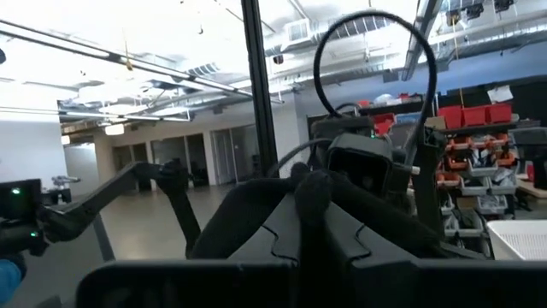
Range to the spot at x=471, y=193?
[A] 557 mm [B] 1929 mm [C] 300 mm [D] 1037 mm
[B] 1929 mm
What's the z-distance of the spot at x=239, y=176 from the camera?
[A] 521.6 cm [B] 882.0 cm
[A] 521.6 cm
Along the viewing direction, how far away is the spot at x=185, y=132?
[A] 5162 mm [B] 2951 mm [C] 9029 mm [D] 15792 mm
[A] 5162 mm
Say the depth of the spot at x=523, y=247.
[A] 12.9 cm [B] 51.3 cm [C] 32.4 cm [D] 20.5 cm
[B] 51.3 cm
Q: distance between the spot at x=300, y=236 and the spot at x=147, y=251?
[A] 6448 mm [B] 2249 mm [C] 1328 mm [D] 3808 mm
[D] 3808 mm
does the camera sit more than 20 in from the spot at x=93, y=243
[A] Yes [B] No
[A] Yes
